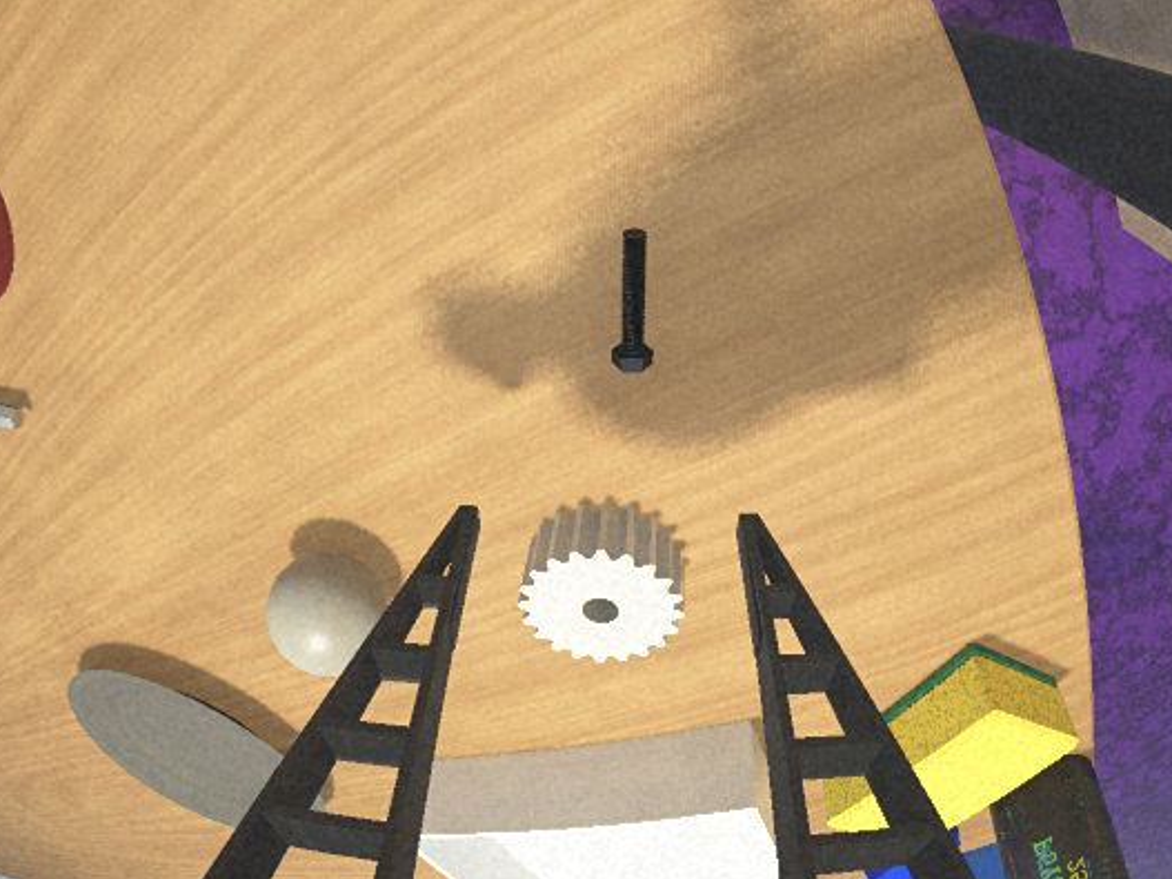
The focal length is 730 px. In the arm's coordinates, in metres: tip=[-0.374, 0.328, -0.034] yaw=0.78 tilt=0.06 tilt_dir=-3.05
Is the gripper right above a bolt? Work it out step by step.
Bolt: at (632, 305)
Spot straight below the gripper: (619, 413)
Gap right in the picture: about 0.002 m
Gap up in the picture: about 0.036 m
Picture right, in the arm's axes = (cos(yaw), sin(yaw)) = (cos(0.78), sin(0.78)) = (0.711, 0.703)
Picture up, in the arm's axes = (-sin(yaw), cos(yaw)) = (-0.703, 0.711)
Move = gap right * picture right + gap up * picture up = 0.002 * (0.711, 0.703) + 0.036 * (-0.703, 0.711) = (-0.024, 0.027) m
Target = tip + move = (-0.374, 0.328) + (-0.024, 0.027) = (-0.398, 0.355) m
Distance to move = sqrt((-0.024)^2 + 0.027^2) = 0.036 m
Lined up (within 0.02 m)? 0.036 >= 0.02, so no
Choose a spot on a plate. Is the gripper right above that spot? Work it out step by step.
Plate: at (176, 744)
Spot straight below the gripper: (619, 413)
Gap right in the picture: about -0.245 m
Gap up in the picture: about -0.237 m
Picture right, in the arm's axes = (cos(yaw), sin(yaw)) = (cos(0.78), sin(0.78)) = (0.711, 0.703)
Picture up, in the arm's axes = (-sin(yaw), cos(yaw)) = (-0.703, 0.711)
Move = gap right * picture right + gap up * picture up = -0.245 * (0.711, 0.703) + (-0.237) * (-0.703, 0.711) = (-0.008, -0.341) m
Target = tip + move = (-0.374, 0.328) + (-0.008, -0.341) = (-0.382, -0.013) m
Distance to move = sqrt((-0.008)^2 + (-0.341)^2) = 0.341 m
Lined up (within 0.02 m)? 0.341 >= 0.02, so no
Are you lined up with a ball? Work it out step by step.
Ball: at (323, 610)
Spot straight below the gripper: (619, 413)
Gap right in the picture: about -0.089 m
Gap up in the picture: about -0.057 m
Picture right, in the arm's axes = (cos(yaw), sin(yaw)) = (cos(0.78), sin(0.78)) = (0.711, 0.703)
Picture up, in the arm's axes = (-sin(yaw), cos(yaw)) = (-0.703, 0.711)
Move = gap right * picture right + gap up * picture up = -0.089 * (0.711, 0.703) + (-0.057) * (-0.703, 0.711) = (-0.023, -0.103) m
Target = tip + move = (-0.374, 0.328) + (-0.023, -0.103) = (-0.397, 0.225) m
Distance to move = sqrt((-0.023)^2 + (-0.103)^2) = 0.106 m
Lined up (within 0.02 m)? 0.106 >= 0.02, so no
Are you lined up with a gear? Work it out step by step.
Gear: at (603, 568)
Spot straight below the gripper: (619, 413)
Gap right in the picture: about -0.003 m
Gap up in the picture: about -0.040 m
Picture right, in the arm's axes = (cos(yaw), sin(yaw)) = (cos(0.78), sin(0.78)) = (0.711, 0.703)
Picture up, in the arm's axes = (-sin(yaw), cos(yaw)) = (-0.703, 0.711)
Move = gap right * picture right + gap up * picture up = -0.003 * (0.711, 0.703) + (-0.040) * (-0.703, 0.711) = (0.026, -0.031) m
Target = tip + move = (-0.374, 0.328) + (0.026, -0.031) = (-0.348, 0.297) m
Distance to move = sqrt(0.026^2 + (-0.031)^2) = 0.040 m
Lined up (within 0.02 m)? 0.040 >= 0.02, so no
